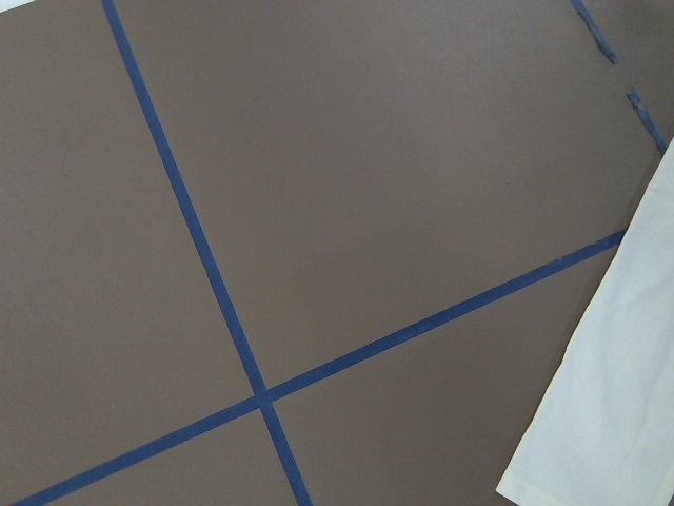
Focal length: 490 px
(1) Tell me the distance between the camera and pixel (493,331).
A) 0.394 meters B) 0.137 meters C) 0.277 meters D) 0.195 meters
Solution: A)
(2) Estimate the distance between the camera and pixel (389,318).
A) 0.205 meters B) 0.392 meters
Solution: B)
(3) For this image, determine the depth of pixel (514,101).
A) 0.434 meters B) 0.947 meters
Solution: A)
(4) I'd like the distance from the camera to pixel (529,199).
A) 1.871 meters B) 0.417 meters C) 3.965 meters D) 0.883 meters
Solution: B)
(5) depth from camera for pixel (565,186)
A) 0.210 meters B) 0.297 meters C) 0.420 meters
Solution: C)
(6) How far back from the lens is pixel (91,329)?
A) 1.219 meters B) 0.682 meters C) 0.381 meters
Solution: C)
(7) Pixel (565,186) from pixel (91,329), distance?
A) 0.406 meters B) 0.616 meters C) 0.933 meters D) 1.413 meters
Solution: A)
(8) How far does pixel (345,78) lie from the point of view of this shot?
A) 0.908 meters B) 1.910 meters C) 0.432 meters D) 0.205 meters
Solution: C)
